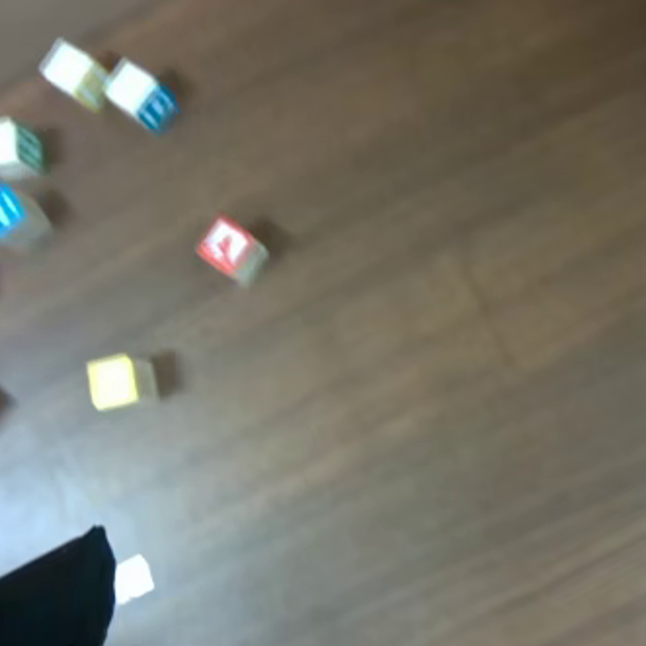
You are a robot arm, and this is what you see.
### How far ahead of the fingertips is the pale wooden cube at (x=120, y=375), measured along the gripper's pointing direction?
29.8 cm

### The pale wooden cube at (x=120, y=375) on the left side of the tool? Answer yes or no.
yes

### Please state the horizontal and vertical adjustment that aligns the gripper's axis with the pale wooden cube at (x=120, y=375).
20.2 cm left / 12.6 cm down

